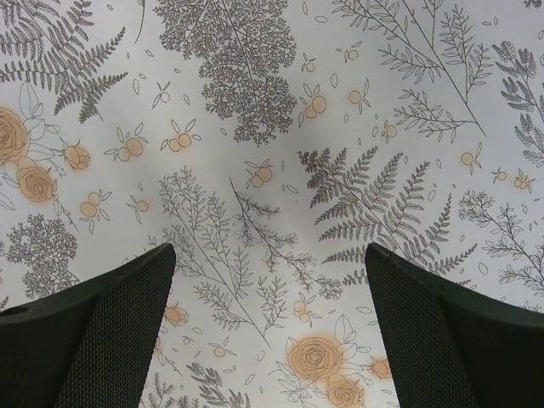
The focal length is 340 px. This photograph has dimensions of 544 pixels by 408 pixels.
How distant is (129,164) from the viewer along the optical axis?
23.8cm

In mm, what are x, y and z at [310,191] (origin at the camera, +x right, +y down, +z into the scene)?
(27, -11, 237)

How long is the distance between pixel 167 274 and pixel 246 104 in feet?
0.437

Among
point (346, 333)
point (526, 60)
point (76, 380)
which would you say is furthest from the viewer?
point (346, 333)

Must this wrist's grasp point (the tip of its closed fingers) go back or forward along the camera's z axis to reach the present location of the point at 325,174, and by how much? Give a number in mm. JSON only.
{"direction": "forward", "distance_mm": 84}

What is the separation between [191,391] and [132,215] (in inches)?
6.19

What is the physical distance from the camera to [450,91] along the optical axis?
217 millimetres

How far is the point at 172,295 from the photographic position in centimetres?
26.0

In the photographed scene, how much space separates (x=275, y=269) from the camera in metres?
0.252

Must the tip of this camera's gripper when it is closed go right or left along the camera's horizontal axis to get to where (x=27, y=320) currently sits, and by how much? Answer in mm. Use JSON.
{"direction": "left", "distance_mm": 46}

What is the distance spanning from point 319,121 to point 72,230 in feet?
0.657

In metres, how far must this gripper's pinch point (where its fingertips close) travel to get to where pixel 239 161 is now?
0.102

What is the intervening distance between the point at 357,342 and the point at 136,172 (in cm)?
21.2

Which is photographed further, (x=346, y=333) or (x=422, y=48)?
(x=346, y=333)

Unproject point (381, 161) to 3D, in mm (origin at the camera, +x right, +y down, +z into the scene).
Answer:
(75, -32, 230)

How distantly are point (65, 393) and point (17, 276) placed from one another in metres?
0.248

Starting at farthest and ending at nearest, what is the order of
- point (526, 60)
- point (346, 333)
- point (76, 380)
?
1. point (346, 333)
2. point (526, 60)
3. point (76, 380)

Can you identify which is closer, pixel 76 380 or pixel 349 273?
pixel 76 380

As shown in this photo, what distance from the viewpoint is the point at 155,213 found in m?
0.246

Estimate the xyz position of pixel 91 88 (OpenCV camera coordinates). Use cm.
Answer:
(-12.5, -8.2, 22.8)

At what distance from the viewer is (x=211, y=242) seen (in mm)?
249

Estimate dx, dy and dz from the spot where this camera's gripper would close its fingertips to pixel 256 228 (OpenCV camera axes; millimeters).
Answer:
(-10, -4, 96)

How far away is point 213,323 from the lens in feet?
0.867

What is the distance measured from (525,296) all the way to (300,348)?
174 mm

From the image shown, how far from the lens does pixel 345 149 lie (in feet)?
0.752

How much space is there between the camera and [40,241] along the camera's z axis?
0.256 meters

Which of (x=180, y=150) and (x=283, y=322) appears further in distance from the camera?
(x=283, y=322)
